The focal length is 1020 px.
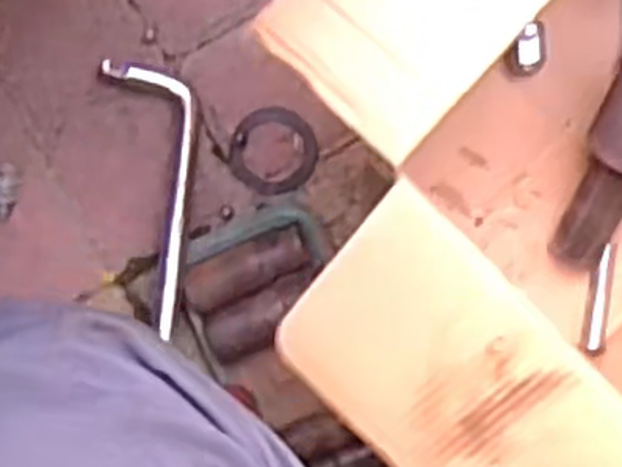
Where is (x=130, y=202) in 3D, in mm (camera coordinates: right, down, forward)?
(-115, -20, 642)

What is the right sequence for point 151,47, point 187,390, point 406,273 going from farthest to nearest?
point 151,47, point 406,273, point 187,390

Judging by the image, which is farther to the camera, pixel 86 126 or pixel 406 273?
pixel 86 126

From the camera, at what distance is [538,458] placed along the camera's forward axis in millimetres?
450

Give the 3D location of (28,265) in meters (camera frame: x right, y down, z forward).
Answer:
(-0.181, 0.020, 0.649)

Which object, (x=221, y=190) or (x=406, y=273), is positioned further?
(x=221, y=190)

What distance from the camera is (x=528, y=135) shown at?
622 millimetres

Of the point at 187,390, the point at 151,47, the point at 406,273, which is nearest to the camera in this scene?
the point at 187,390

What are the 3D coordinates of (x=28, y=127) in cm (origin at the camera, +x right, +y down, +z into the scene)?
(-18.0, -6.8, 64.0)

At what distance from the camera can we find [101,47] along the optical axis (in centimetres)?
63.1

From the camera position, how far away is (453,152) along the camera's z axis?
62.8 centimetres

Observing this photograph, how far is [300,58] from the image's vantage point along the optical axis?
44.0 centimetres

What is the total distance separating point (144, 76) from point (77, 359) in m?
0.302

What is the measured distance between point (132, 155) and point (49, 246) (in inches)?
3.15

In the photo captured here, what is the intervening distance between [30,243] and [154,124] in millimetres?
111

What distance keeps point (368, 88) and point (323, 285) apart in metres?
0.087

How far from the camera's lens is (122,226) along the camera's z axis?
2.117ft

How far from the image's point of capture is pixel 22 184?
0.640 m

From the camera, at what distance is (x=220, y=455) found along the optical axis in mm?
360

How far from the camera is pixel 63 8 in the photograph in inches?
24.83

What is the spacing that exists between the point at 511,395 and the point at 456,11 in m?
0.165

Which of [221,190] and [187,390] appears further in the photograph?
[221,190]

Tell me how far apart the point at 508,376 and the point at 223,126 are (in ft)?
0.884
